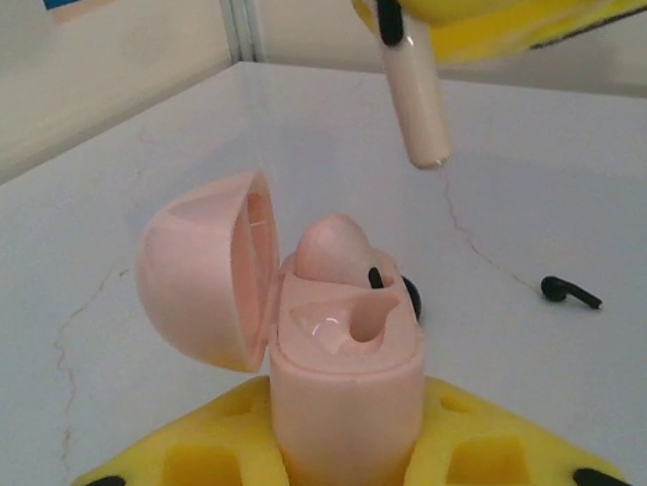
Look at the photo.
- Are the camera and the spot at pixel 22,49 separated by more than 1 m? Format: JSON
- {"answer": false}
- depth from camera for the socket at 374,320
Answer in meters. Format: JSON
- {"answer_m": 0.081}
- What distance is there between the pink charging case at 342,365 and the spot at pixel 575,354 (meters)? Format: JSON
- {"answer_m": 0.250}
